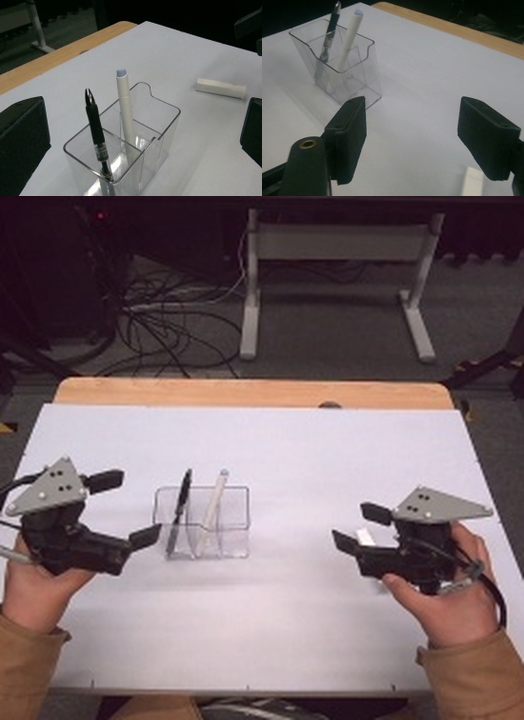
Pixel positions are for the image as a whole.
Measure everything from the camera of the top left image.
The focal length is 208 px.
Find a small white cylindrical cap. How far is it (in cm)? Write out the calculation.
Position in the image: (221, 87)
Edge pixels: (195, 84), (246, 93)
Size in the image = sqrt((246 - 195)^2 + (93 - 84)^2) = 52 px
Actual size ≈ 9.2 cm
Distance = focal length * actual size / size in the image = 208 * 9.2 / 52 = 36.8 cm
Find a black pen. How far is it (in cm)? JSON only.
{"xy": [98, 138], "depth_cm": 20.1}
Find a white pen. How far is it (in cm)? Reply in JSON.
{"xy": [125, 114], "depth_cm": 23.1}
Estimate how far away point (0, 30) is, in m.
1.532
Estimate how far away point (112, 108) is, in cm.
22.8
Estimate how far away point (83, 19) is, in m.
2.333
